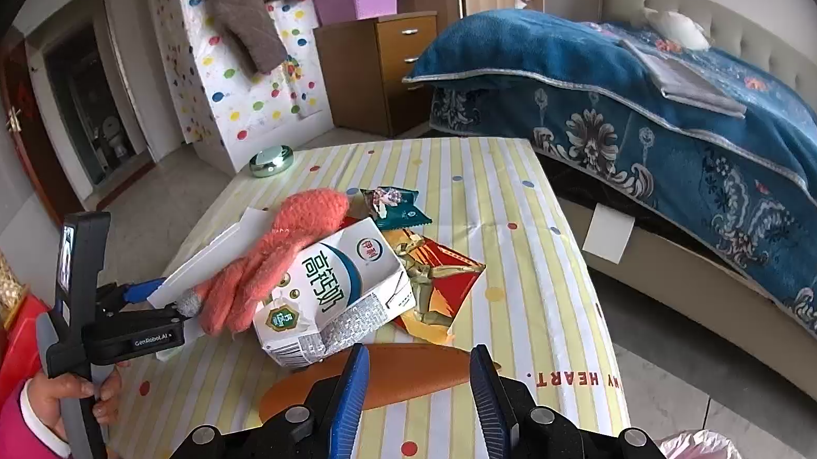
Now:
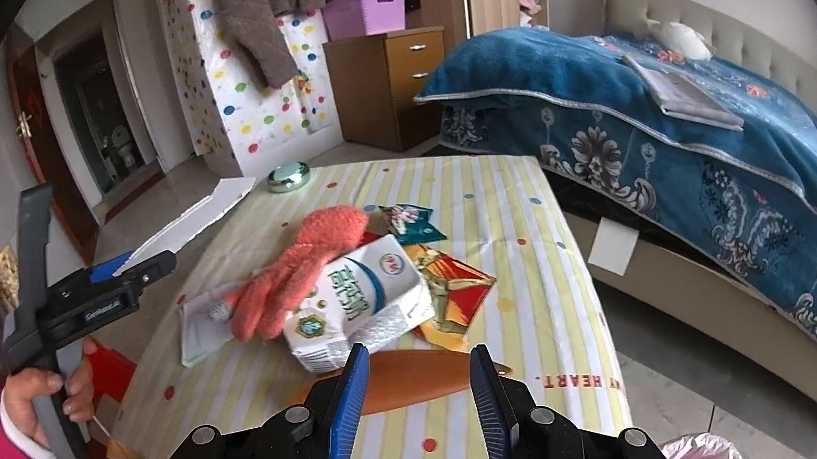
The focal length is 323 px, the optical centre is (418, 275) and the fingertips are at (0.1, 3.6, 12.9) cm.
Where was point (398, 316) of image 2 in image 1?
[376, 306]
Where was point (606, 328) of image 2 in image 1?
[603, 321]
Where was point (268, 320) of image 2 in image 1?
[236, 312]
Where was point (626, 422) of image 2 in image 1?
[624, 421]
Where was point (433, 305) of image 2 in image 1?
[414, 294]
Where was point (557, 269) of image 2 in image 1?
[551, 257]
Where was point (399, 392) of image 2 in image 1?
[379, 390]
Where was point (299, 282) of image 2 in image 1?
[268, 270]
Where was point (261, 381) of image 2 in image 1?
[233, 376]
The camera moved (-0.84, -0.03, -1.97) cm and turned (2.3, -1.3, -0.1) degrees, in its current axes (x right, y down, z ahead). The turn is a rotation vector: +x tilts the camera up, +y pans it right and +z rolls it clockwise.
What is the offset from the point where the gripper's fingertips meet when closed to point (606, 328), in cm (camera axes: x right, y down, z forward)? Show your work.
Same point in image 1: (603, 321)
Lens distortion: too large to triangulate
Depth by eye ~ 24.7 cm
Right of the camera ~ 16.6 cm
Down from the camera ~ 4.7 cm
Offset = (right, down, depth) - fingertips = (16.6, 4.7, 24.7) - (0.1, 3.6, 12.9) = (16.5, 1.1, 11.8) cm
If I closed now, would that point be between the fingertips? no
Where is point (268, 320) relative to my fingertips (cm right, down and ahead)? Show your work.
Same point in image 1: (236, 312)
Lens distortion: too large to triangulate
Depth by eye ~ 20.2 cm
Right of the camera ~ -10.3 cm
Down from the camera ~ 3.1 cm
Offset = (right, down, depth) - fingertips = (-10.3, 3.1, 20.2) - (0.1, 3.6, 12.9) = (-10.4, -0.5, 7.3) cm
If I closed now, would that point be between the fingertips? no
